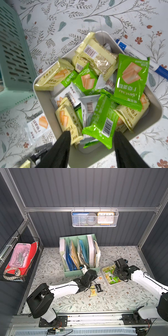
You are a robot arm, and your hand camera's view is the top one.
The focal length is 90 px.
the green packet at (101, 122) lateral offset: Right: 12 mm.
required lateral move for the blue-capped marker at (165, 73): Right.
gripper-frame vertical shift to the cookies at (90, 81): Up: 2 mm.
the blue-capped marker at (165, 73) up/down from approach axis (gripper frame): Up: 16 mm.
